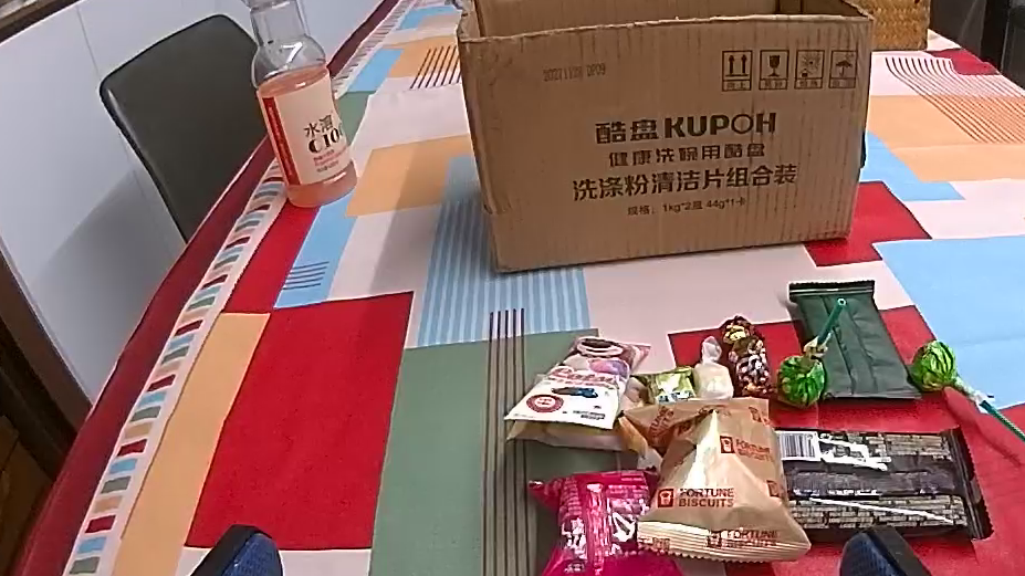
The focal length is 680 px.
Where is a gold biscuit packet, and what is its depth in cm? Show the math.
Position in the image: (719, 502)
Edge pixels: (709, 400), (725, 561)
Size in pixels = √((725 - 709)² + (561 - 400)²) = 162 px
True size ≈ 5.9 cm
Depth = focal length × true size / size in pixels = 680 × 5.9 / 162 = 24.8 cm
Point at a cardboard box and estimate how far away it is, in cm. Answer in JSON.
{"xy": [663, 113], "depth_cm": 34.8}
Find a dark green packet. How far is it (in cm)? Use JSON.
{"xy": [866, 367], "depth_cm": 31.5}
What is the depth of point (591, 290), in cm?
39.8
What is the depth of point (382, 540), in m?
0.28
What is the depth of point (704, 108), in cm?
34.7
